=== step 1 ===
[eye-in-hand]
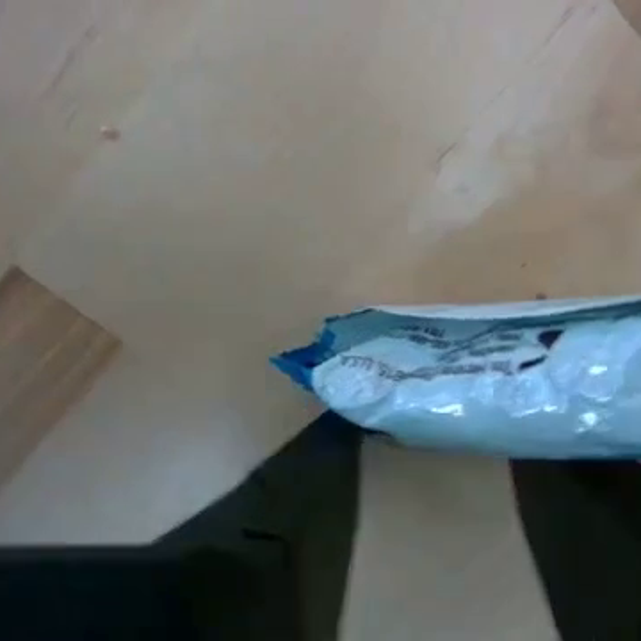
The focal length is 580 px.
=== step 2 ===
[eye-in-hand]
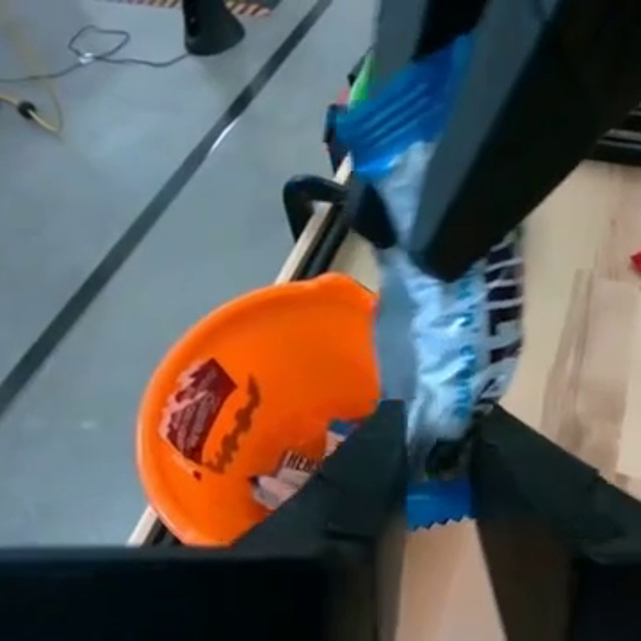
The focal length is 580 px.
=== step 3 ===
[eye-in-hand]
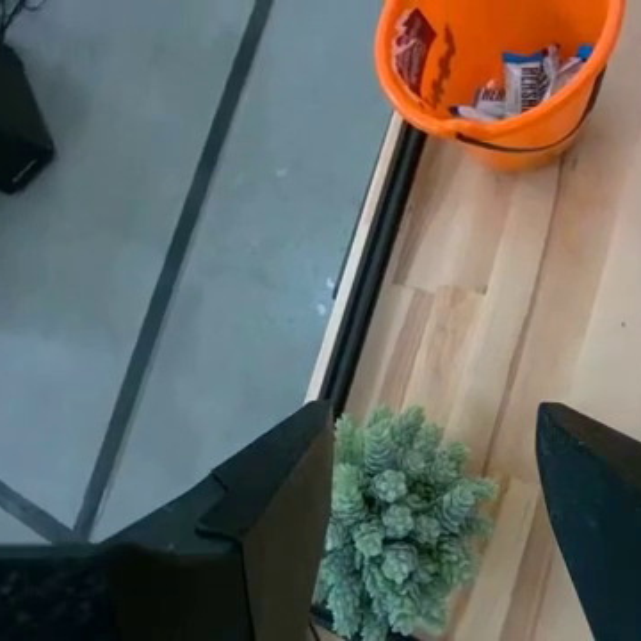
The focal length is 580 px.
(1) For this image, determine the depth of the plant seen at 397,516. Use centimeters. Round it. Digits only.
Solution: 35
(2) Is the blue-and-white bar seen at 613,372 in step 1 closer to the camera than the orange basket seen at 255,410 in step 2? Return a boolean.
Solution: True
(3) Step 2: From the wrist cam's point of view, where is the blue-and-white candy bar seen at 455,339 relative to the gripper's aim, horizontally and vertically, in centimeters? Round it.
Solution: 0 to the right, 2 up
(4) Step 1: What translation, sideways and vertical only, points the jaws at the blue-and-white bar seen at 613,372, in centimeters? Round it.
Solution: 2 to the right, 3 up
